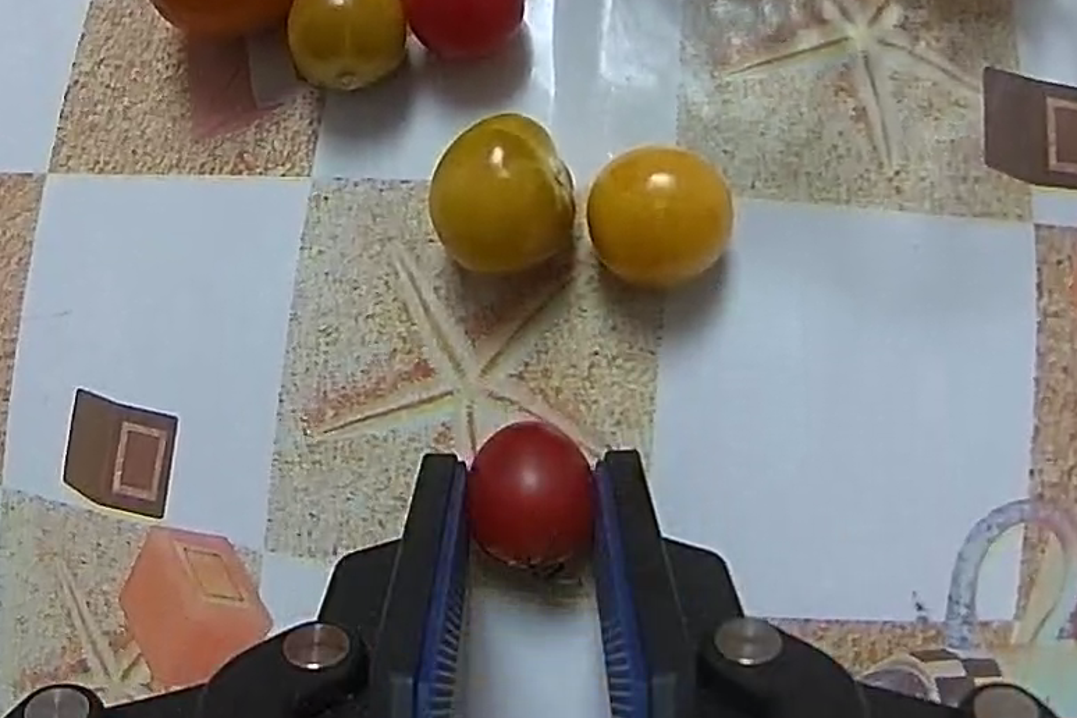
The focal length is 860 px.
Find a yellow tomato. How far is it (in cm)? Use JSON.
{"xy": [657, 212], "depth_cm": 11.8}
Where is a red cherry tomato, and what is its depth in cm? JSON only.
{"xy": [526, 482], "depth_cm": 11.3}
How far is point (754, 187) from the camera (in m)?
0.13
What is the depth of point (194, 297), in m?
0.15
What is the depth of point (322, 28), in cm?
13.4
